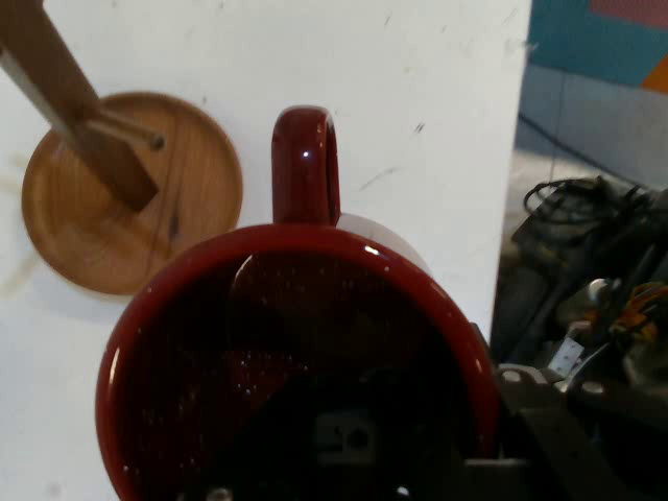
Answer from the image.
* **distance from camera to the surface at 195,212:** 44 cm
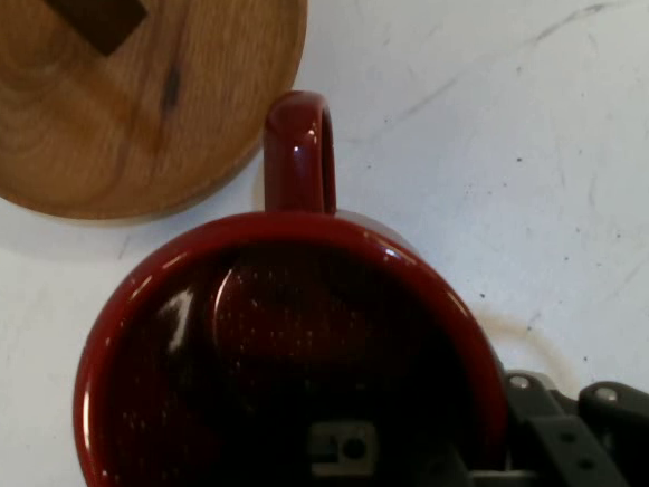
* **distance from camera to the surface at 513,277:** 25 cm
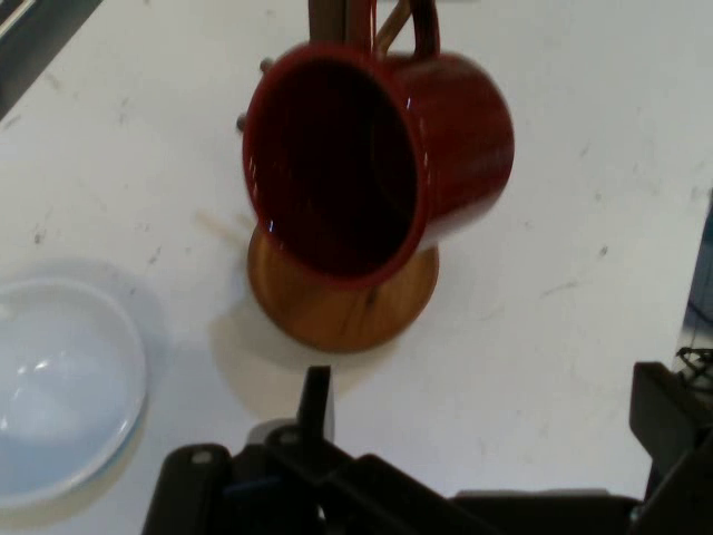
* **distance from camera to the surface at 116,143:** 60 cm
